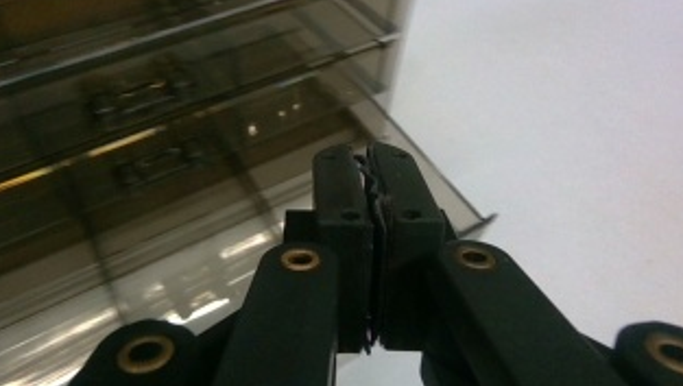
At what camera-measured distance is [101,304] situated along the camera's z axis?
19.5cm

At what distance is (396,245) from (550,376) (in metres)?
0.03

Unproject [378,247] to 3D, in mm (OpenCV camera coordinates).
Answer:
(6, 9, 84)

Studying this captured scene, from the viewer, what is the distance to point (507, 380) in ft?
0.18

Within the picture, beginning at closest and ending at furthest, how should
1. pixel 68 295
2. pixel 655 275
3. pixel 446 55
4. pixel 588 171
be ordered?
pixel 68 295 < pixel 655 275 < pixel 588 171 < pixel 446 55

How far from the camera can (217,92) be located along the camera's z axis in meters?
0.17

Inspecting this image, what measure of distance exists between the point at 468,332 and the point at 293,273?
0.083 feet

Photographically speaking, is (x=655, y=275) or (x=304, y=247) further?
(x=655, y=275)

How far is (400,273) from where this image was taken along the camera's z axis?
0.08m

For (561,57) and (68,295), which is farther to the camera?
(561,57)

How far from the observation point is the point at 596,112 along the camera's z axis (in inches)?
11.73

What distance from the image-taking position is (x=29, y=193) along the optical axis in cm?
15.6

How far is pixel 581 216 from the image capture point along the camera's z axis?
24.8cm

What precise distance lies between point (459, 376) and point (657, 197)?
0.24 meters

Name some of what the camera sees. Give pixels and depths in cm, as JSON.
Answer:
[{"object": "bottom drawer", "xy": [182, 267], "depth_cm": 20.9}]

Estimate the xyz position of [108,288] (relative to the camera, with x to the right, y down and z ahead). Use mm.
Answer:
(-100, 41, 200)

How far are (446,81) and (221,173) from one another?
0.15m

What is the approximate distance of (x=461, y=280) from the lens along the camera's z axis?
0.233ft
